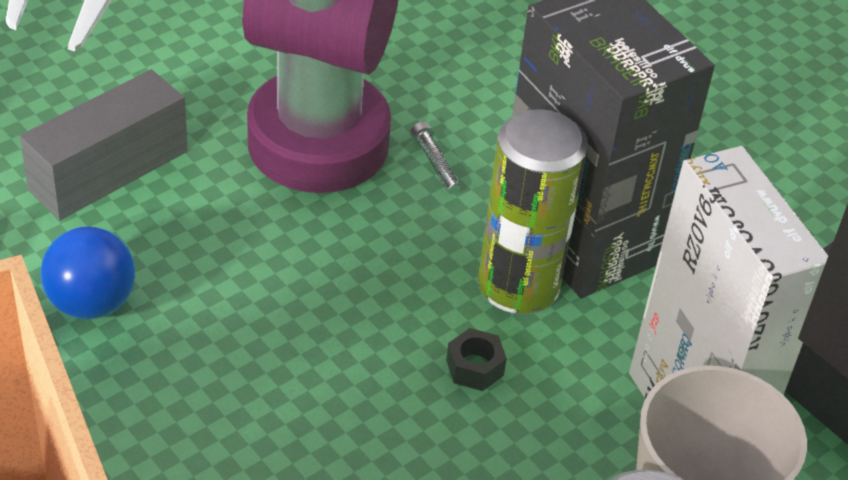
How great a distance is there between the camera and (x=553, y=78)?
38.43 inches

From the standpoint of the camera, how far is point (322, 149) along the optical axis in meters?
1.071

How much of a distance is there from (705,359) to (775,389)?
0.056m

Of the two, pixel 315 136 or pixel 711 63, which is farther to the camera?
pixel 315 136

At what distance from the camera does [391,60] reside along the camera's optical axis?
3.913 ft

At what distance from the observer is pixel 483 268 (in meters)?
1.021

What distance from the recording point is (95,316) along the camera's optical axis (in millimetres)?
982

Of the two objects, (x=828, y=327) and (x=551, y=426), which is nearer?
(x=828, y=327)

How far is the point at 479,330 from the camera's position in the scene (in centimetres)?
99.6

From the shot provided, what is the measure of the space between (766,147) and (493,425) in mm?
328

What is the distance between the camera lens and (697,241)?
87.8 cm

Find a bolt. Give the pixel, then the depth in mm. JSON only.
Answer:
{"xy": [435, 155], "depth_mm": 1109}

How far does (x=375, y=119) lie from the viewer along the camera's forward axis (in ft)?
3.593

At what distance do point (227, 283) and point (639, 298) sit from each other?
26.5 cm

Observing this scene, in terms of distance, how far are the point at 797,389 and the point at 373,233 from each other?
290mm

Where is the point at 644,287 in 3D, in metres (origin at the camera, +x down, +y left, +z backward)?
(0.031, -0.143, -1.054)

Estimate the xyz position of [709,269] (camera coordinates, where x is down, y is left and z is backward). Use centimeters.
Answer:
(1.6, -15.4, -87.3)

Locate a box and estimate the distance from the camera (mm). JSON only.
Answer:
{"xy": [728, 277], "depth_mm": 856}
